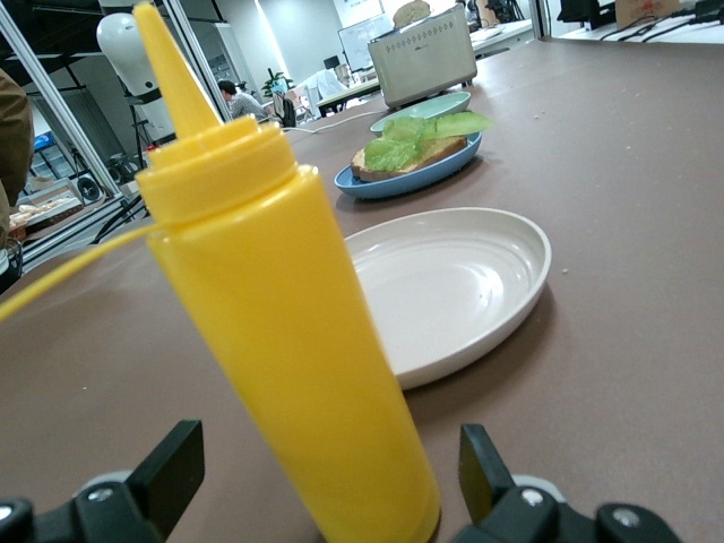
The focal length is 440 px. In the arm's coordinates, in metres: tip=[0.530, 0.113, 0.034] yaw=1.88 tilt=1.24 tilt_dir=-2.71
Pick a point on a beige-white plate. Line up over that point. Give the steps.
Beige-white plate: at (453, 283)
Going straight down, the gripper lands at: (372, 496)
Offset right in the picture: about 0.063 m
Offset up in the picture: about 0.139 m
Picture right, in the arm's axes = (cos(yaw), sin(yaw)) = (cos(1.88), sin(1.88)) = (-0.304, 0.953)
Picture up, in the arm's axes = (-sin(yaw), cos(yaw)) = (-0.953, -0.304)
Move = offset right * picture right + offset up * picture up = 0.063 * (-0.304, 0.953) + 0.139 * (-0.953, -0.304) = (-0.152, 0.018) m
Target = tip + move = (0.530, 0.113) + (-0.152, 0.018) = (0.378, 0.131) m
Length of the move = sqrt((-0.152)^2 + 0.018^2) = 0.153 m
Already lined up (within 0.02 m)? 0.153 >= 0.02, so no
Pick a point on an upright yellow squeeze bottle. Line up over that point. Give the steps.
Upright yellow squeeze bottle: at (283, 317)
Going straight down, the gripper lands at: (372, 496)
Offset right in the picture: about 0.016 m (measured in the arm's xy plane; from this camera angle, the point appears left of the landing spot)
Offset up in the picture: about -0.031 m (measured in the arm's xy plane; from this camera angle, the point appears above the landing spot)
Picture right, in the arm's axes = (cos(yaw), sin(yaw)) = (cos(1.88), sin(1.88)) = (-0.304, 0.953)
Picture up, in the arm's axes = (-sin(yaw), cos(yaw)) = (-0.953, -0.304)
Move = offset right * picture right + offset up * picture up = 0.016 * (-0.304, 0.953) + (-0.031) * (-0.953, -0.304) = (0.025, 0.025) m
Target = tip + move = (0.530, 0.113) + (0.025, 0.025) = (0.555, 0.138) m
Length of the move = sqrt(0.025^2 + 0.025^2) = 0.035 m
Already lined up (within 0.02 m)? 0.035 >= 0.02, so no
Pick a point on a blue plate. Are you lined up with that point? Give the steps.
Blue plate: at (397, 182)
Going straight down, the gripper lands at: (372, 496)
Offset right in the picture: about 0.048 m
Offset up in the picture: about 0.371 m
Picture right, in the arm's axes = (cos(yaw), sin(yaw)) = (cos(1.88), sin(1.88)) = (-0.304, 0.953)
Picture up, in the arm's axes = (-sin(yaw), cos(yaw)) = (-0.953, -0.304)
Move = offset right * picture right + offset up * picture up = 0.048 * (-0.304, 0.953) + 0.371 * (-0.953, -0.304) = (-0.368, -0.067) m
Target = tip + move = (0.530, 0.113) + (-0.368, -0.067) = (0.162, 0.046) m
Length of the move = sqrt((-0.368)^2 + (-0.067)^2) = 0.374 m
Lined up (within 0.02 m)? 0.374 >= 0.02, so no
